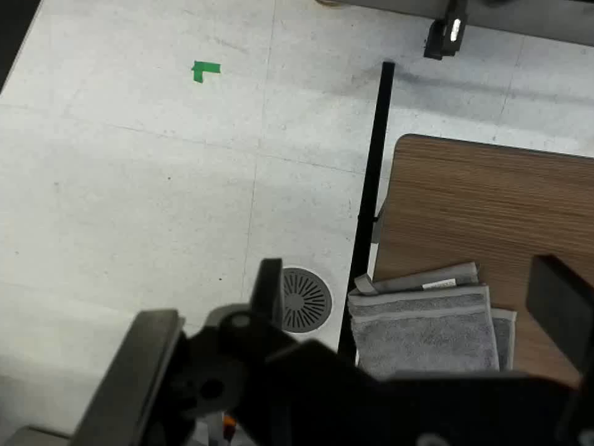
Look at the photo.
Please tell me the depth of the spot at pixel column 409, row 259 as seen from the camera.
Approximately 56 centimetres
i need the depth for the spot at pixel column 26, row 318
Approximately 167 centimetres
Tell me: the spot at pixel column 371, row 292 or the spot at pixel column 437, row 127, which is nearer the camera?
The spot at pixel column 371, row 292
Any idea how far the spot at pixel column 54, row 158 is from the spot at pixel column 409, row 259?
Approximately 126 centimetres
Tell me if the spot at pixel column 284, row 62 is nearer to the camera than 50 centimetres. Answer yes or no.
No
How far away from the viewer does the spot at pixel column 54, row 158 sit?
Approximately 144 centimetres
